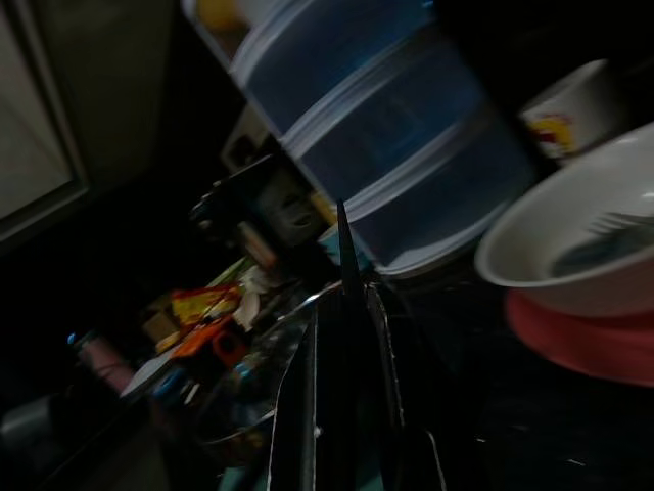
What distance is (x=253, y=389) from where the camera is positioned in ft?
1.087

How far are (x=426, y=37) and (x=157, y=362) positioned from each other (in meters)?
1.005

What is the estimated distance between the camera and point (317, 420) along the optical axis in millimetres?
64

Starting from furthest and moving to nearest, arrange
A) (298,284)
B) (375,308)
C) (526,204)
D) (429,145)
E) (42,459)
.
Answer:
(42,459) → (298,284) → (429,145) → (526,204) → (375,308)

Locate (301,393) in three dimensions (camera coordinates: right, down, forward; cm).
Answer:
(-0.4, 2.6, 6.9)

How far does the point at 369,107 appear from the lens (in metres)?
0.475

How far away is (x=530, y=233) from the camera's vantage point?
0.938ft

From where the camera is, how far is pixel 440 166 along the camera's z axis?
46.4 centimetres

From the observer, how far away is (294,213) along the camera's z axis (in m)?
0.734

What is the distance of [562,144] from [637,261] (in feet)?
0.953

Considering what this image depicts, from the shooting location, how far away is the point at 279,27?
447 mm

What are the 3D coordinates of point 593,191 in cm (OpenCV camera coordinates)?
(18.3, -3.1, 27.9)

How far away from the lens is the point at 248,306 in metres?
0.825

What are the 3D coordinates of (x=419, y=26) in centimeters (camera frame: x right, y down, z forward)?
(10.5, -23.2, 45.2)

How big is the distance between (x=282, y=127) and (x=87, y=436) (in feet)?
2.865

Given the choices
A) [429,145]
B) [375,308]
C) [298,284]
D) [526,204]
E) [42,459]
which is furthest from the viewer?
[42,459]

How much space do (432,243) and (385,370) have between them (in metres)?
0.445

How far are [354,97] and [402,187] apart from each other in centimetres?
11.5

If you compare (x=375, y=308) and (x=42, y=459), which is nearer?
(x=375, y=308)

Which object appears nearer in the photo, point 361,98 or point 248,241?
point 361,98

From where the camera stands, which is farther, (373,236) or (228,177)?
(228,177)

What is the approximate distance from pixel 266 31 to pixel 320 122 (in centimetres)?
11.2

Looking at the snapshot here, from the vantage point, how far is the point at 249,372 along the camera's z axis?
1.118ft
